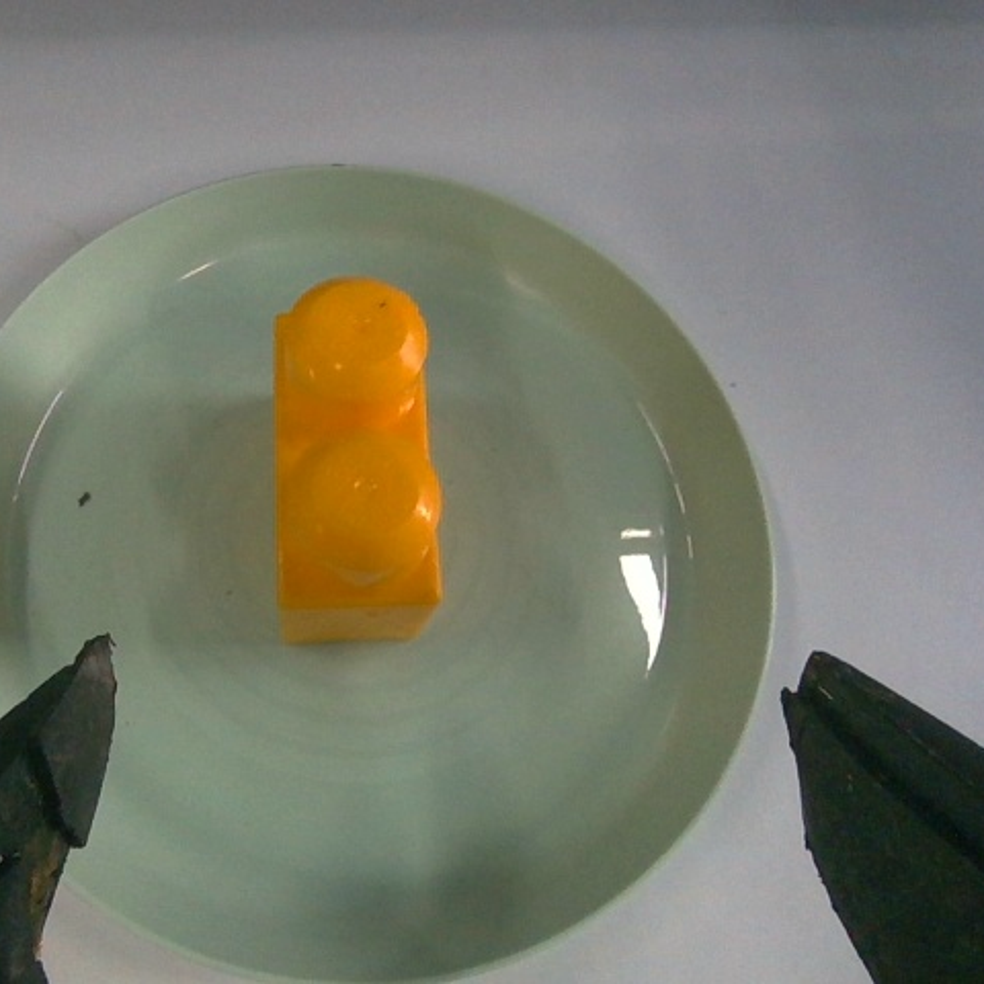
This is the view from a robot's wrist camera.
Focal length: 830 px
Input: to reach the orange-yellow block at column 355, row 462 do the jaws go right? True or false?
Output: False.
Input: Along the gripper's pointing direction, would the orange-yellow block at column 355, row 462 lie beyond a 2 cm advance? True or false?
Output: True.
